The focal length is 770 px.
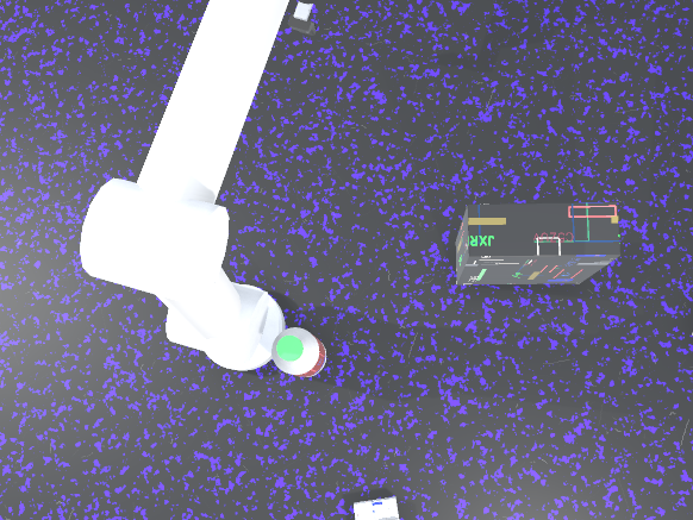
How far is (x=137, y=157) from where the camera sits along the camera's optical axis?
3.695 feet

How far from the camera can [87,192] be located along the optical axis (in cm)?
112.2

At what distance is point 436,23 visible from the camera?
1.13 metres

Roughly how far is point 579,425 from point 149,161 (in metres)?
0.67

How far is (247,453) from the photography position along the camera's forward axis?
1.03m

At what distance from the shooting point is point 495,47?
3.667 ft

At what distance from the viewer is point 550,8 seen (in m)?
1.12

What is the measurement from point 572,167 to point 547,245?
0.27 m

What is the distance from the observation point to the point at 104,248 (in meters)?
0.62

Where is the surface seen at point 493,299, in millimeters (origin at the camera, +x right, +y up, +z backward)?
(201, -54, -1050)

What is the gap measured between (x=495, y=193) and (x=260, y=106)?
0.36 m

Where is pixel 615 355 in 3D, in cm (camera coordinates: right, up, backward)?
(35.9, -12.7, -102.4)

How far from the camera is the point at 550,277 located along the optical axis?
1.00 metres

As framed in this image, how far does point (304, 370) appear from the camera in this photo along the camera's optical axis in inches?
37.08

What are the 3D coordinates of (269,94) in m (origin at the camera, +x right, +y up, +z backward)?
(-0.113, 0.243, -1.129)

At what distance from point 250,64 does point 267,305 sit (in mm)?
340
